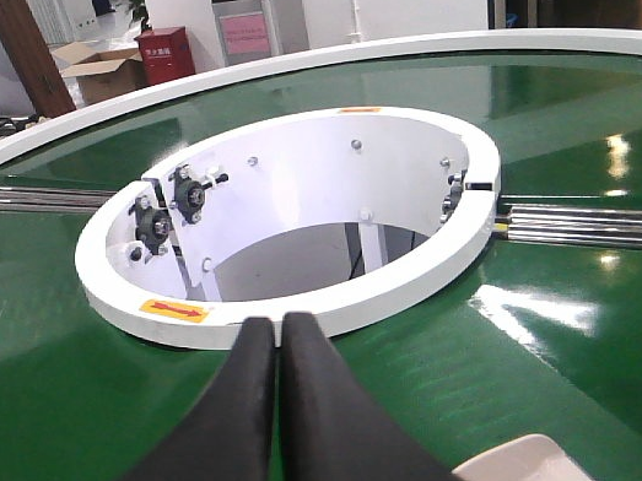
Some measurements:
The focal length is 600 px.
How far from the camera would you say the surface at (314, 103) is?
Roughly 1302 mm.

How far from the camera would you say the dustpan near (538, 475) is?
Roughly 450 mm.

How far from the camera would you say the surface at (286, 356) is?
Roughly 101 mm.

